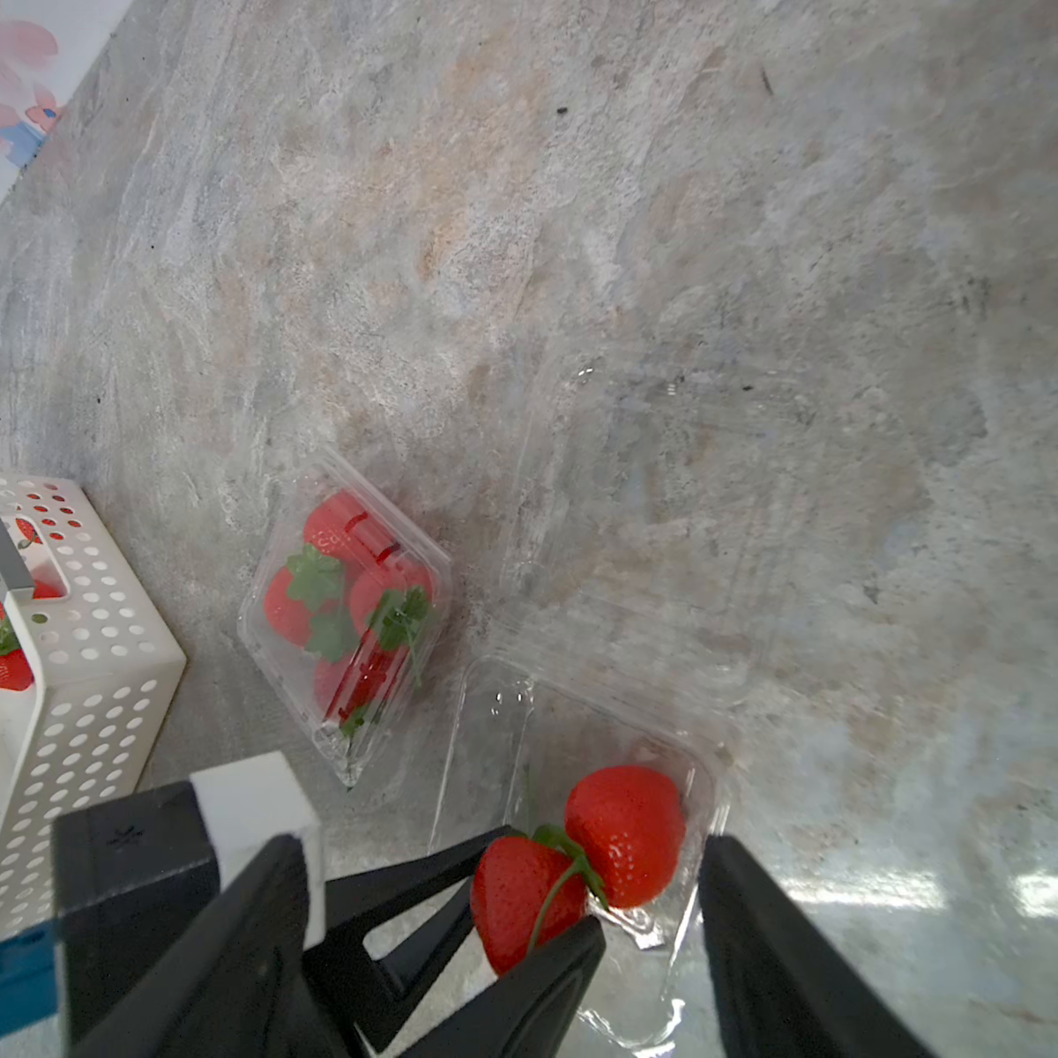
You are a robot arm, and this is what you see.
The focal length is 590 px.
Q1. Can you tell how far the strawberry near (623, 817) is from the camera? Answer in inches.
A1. Around 7.5 in.

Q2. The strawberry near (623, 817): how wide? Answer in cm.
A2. Around 3.5 cm.

